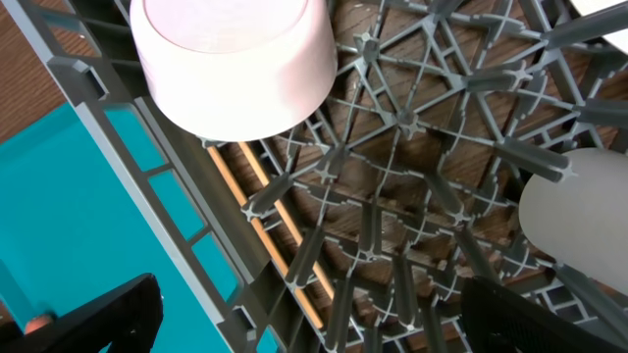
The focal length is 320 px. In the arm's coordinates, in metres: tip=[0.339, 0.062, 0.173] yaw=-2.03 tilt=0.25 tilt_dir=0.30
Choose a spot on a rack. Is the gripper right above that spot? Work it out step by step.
Rack: pixel (412, 127)
Spot straight below the gripper: (348, 165)
Offset right in the picture ≈ 0.045 m
Offset up in the picture ≈ 0.036 m
Picture right, in the arm's axes = (cos(yaw), sin(yaw)) = (cos(-2.03), sin(-2.03)) = (-0.443, -0.896)
Picture up, in the arm's axes = (-sin(yaw), cos(yaw)) = (0.896, -0.443)
Move = offset right × picture right + offset up × picture up = 0.045 × (-0.443, -0.896) + 0.036 × (0.896, -0.443) = (0.012, -0.056) m
New position = tip + move = (0.339, 0.062) + (0.012, -0.056) = (0.351, 0.006) m
Distance to move = √(0.012² + (-0.056)²) = 0.057 m
Lined up (within 0.02 m)? 0.057 ≥ 0.02, so no
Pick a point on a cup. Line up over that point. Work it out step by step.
Cup: pixel (579, 205)
Spot straight below the gripper: (348, 165)
Offset right in the picture ≈ 0.127 m
Offset up in the picture ≈ 0.001 m
Picture right, in the arm's axes = (cos(yaw), sin(yaw)) = (cos(-2.03), sin(-2.03)) = (-0.443, -0.896)
Picture up, in the arm's axes = (-sin(yaw), cos(yaw)) = (0.896, -0.443)
Move = offset right × picture right + offset up × picture up = 0.127 × (-0.443, -0.896) + 0.001 × (0.896, -0.443) = (-0.055, -0.114) m
New position = tip + move = (0.339, 0.062) + (-0.055, -0.114) = (0.284, -0.052) m
Distance to move = √((-0.055)² + (-0.114)²) = 0.127 m
Lined up before moving (within 0.02 m)? 0.127 ≥ 0.02, so no
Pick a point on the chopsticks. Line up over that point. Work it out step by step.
Chopsticks: pixel (271, 244)
Spot straight below the gripper: (348, 165)
Offset right in the picture ≈ -0.062 m
Offset up in the picture ≈ -0.067 m
Picture right, in the arm's axes = (cos(yaw), sin(yaw)) = (cos(-2.03), sin(-2.03)) = (-0.443, -0.896)
Picture up, in the arm's axes = (-sin(yaw), cos(yaw)) = (0.896, -0.443)
Move = offset right × picture right + offset up × picture up = -0.062 × (-0.443, -0.896) + (-0.067) × (0.896, -0.443) = (-0.033, 0.085) m
New position = tip + move = (0.339, 0.062) + (-0.033, 0.085) = (0.306, 0.147) m
Distance to move = √((-0.033)² + 0.085²) = 0.091 m
Lined up before moving (within 0.02 m)? 0.091 ≥ 0.02, so no
